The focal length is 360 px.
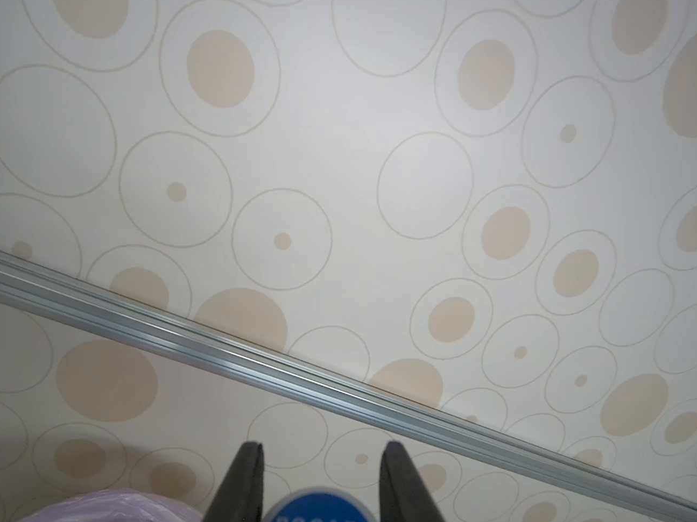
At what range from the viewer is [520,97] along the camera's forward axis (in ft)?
1.23

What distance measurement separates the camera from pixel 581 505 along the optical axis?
2.034 ft

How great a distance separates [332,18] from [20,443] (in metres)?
0.55

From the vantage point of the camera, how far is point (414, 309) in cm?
43.0

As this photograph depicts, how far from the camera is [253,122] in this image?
1.083 feet

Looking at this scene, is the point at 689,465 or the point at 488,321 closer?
the point at 488,321

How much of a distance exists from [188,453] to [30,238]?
295 mm

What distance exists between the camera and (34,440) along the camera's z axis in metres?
0.39

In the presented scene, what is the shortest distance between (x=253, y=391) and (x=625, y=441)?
56.2 centimetres

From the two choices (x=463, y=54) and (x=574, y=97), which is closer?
(x=463, y=54)

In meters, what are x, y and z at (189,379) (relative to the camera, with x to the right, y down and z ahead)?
(-0.188, 0.130, 0.409)

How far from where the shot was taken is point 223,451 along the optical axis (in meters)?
0.45

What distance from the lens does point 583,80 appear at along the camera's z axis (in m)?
0.38

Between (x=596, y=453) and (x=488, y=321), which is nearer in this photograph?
(x=488, y=321)

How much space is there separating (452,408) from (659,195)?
339 mm

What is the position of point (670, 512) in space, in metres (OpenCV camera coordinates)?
(0.501, 0.370, 0.609)

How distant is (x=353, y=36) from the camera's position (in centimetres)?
32.5

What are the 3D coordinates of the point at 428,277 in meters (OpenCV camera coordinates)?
(0.089, 0.018, 0.419)

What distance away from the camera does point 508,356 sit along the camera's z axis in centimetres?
48.1

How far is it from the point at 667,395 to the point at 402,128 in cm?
54.7

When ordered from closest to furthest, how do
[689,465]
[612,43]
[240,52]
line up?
[240,52] → [612,43] → [689,465]

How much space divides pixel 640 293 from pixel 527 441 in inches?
9.41

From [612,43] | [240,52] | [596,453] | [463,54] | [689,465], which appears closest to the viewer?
[240,52]
